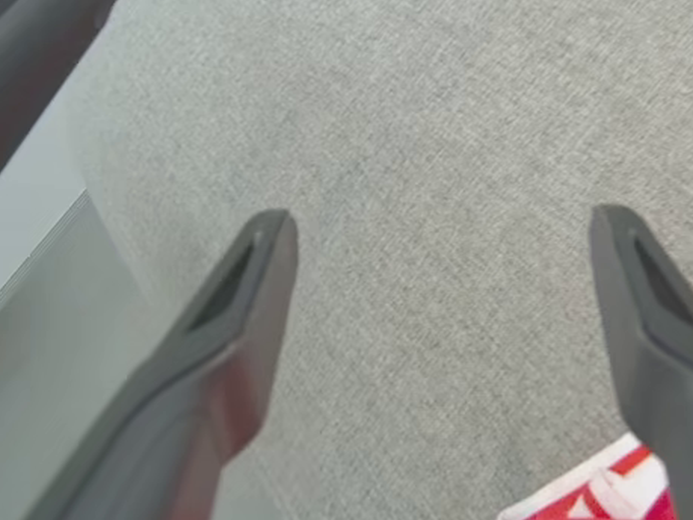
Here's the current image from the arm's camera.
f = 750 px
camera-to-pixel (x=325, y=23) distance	32 cm
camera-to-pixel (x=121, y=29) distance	43 cm
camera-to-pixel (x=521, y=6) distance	26 cm
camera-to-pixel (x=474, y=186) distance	24 cm
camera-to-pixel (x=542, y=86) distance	24 cm
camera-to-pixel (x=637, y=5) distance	23 cm
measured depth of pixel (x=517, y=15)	25 cm
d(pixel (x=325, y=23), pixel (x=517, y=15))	10 cm
